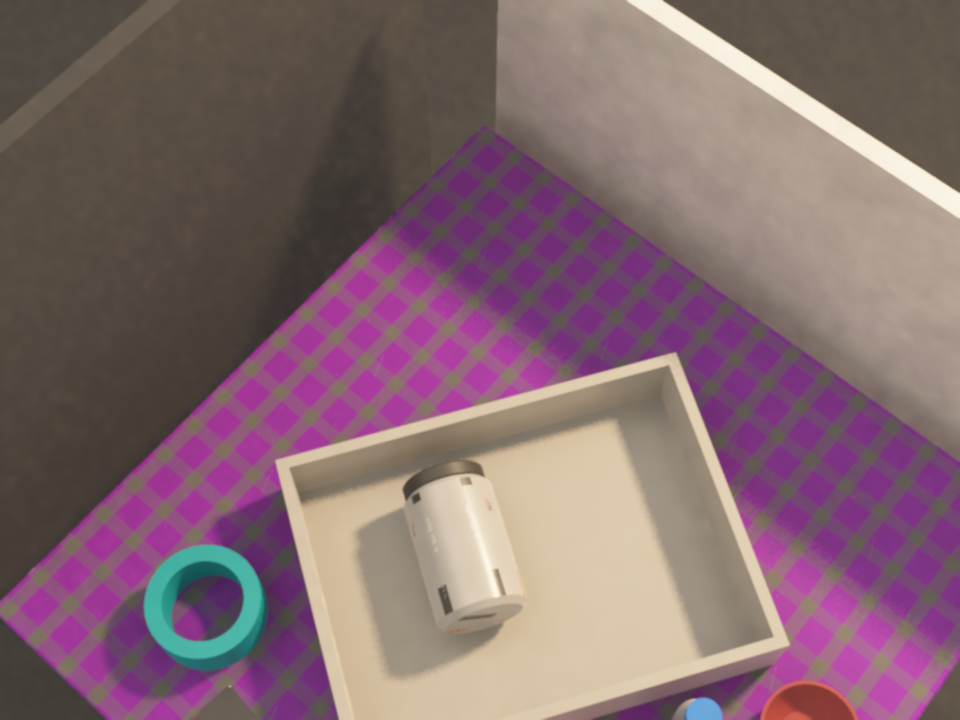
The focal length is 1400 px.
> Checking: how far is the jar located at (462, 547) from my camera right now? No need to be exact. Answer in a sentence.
Along the camera's viewing axis, the jar located at (462, 547) is 127 cm out.
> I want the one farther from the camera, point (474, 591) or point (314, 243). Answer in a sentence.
Depth comparison of point (474, 591) and point (314, 243): the farther is point (314, 243).
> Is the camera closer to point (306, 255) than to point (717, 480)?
No
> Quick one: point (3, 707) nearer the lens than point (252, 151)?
No
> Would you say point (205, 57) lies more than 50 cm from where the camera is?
Yes
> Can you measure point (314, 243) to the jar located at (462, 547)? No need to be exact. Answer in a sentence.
The 3D distance between point (314, 243) and the jar located at (462, 547) comes to 51 cm.
